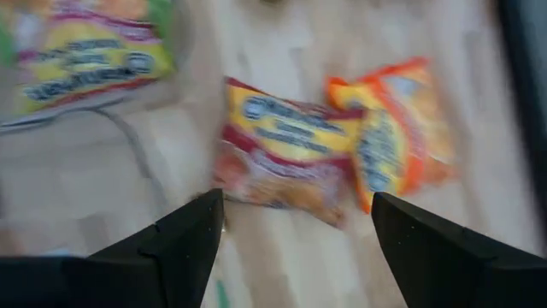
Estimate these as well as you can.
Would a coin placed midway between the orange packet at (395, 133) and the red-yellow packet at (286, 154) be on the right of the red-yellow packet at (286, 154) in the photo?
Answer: Yes
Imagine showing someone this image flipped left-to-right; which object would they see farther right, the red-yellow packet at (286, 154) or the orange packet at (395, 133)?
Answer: The red-yellow packet
